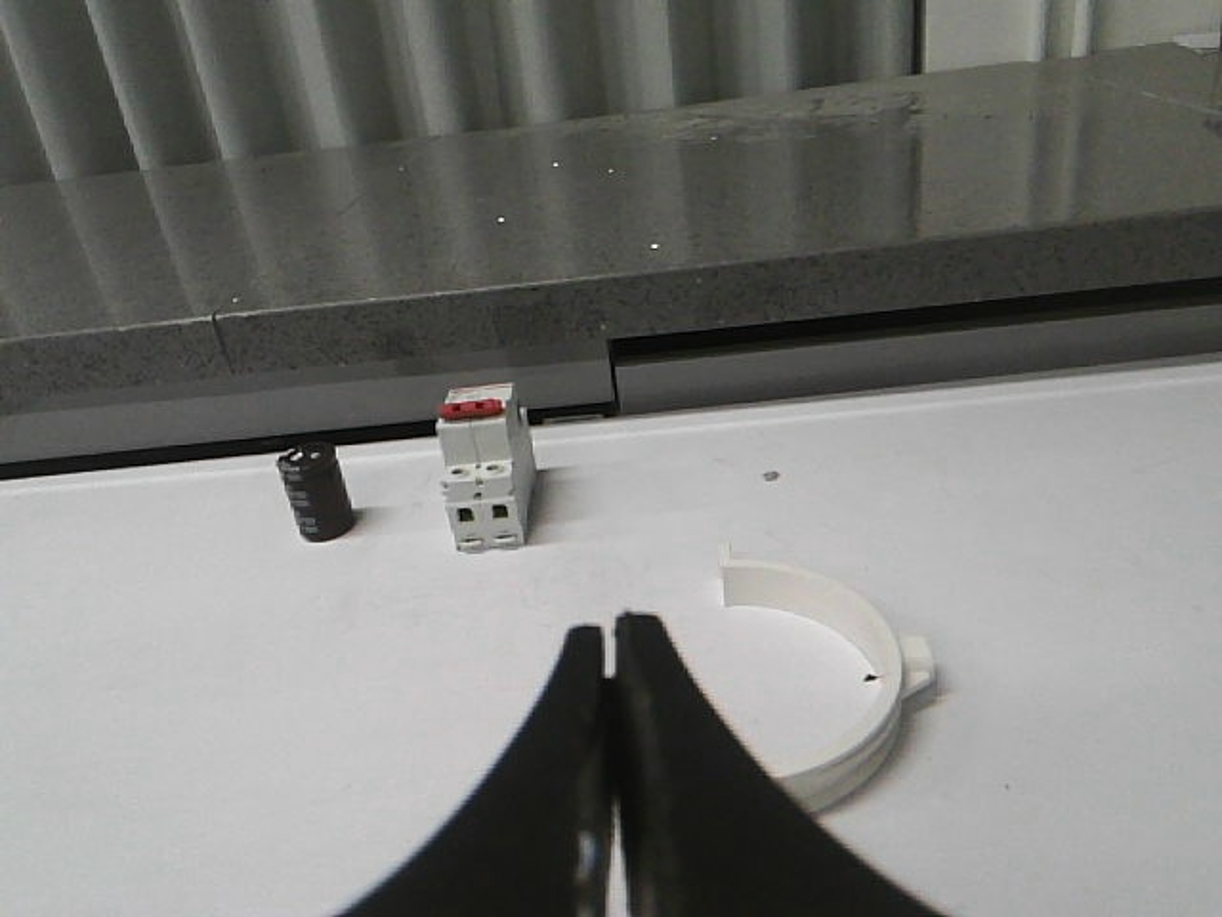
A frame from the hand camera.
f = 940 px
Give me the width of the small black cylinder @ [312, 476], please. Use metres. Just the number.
0.028
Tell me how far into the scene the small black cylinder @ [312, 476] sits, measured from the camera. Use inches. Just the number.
19.3
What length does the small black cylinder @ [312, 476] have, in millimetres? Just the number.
52
